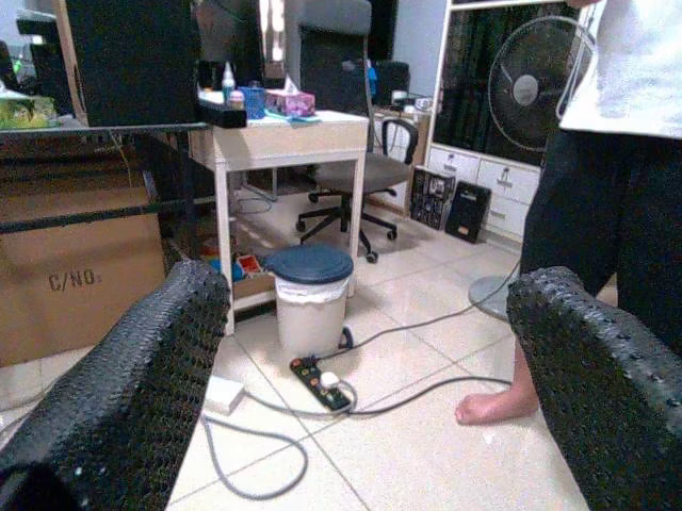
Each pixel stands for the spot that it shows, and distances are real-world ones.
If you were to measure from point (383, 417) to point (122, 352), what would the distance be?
118.6 cm

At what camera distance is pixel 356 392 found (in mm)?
1244

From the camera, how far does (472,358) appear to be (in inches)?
55.08

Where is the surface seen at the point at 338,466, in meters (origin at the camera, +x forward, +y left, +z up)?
(1.024, 0.010, -0.509)

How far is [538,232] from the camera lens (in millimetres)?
918

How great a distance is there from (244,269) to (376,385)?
0.626 m

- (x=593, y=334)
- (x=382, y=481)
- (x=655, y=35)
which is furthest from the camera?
(x=382, y=481)

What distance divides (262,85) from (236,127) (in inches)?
12.02

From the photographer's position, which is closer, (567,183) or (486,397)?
(567,183)

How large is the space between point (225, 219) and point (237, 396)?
51.2cm

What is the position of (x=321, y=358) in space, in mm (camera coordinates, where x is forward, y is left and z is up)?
(1358, 67, -331)

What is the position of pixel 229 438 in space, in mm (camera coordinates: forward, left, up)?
(1081, 284, -465)

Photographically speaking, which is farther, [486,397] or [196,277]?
[486,397]

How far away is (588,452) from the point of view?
74 millimetres

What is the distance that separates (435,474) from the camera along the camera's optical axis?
3.333 ft

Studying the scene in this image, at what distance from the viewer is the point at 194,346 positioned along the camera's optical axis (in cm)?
7.9

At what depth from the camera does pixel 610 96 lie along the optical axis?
775 mm

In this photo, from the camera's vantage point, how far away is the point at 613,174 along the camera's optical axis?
0.809m

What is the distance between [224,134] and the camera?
3.990 feet

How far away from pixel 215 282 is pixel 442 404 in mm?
1242

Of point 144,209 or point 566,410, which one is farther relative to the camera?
point 144,209

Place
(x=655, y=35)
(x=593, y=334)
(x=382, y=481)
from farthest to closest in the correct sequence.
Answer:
1. (x=382, y=481)
2. (x=655, y=35)
3. (x=593, y=334)
